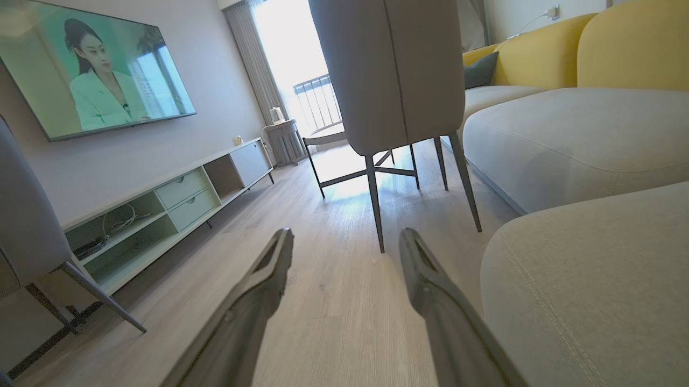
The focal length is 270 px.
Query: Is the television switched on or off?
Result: On
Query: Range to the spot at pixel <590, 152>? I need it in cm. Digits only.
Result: 60
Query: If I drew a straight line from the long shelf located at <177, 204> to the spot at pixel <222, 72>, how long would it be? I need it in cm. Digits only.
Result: 226
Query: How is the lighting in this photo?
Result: Bright daylight, with the window overexposed
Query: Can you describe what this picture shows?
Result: Two gripper fingers point across the wooden floor of a living room with chairs, a yellow and grey sofa, a wall-mounted screen and a low cabinet.
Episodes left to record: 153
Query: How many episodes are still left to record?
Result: There are 153 episodes left to record.
